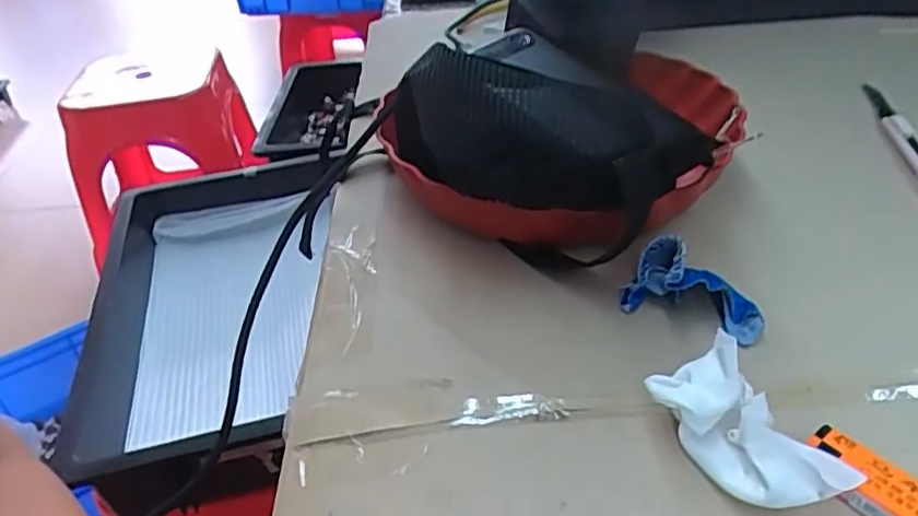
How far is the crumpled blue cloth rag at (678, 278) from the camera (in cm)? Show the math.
Edge pixels: (624, 286), (764, 326)
True span ≈ 7.5 cm
Span in the image = sqrt((764 - 624)^2 + (326 - 286)^2) = 146 px
Focal length ≈ 700 px
Distance = focal length * true span / span in the image = 700 * 7.5 / 146 = 36.0 cm
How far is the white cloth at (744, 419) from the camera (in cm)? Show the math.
Edge pixels: (644, 381), (865, 479)
True span ≈ 9.6 cm
Span in the image = sqrt((865 - 644)^2 + (479 - 381)^2) = 242 px
Distance = focal length * true span / span in the image = 700 * 9.6 / 242 = 27.8 cm
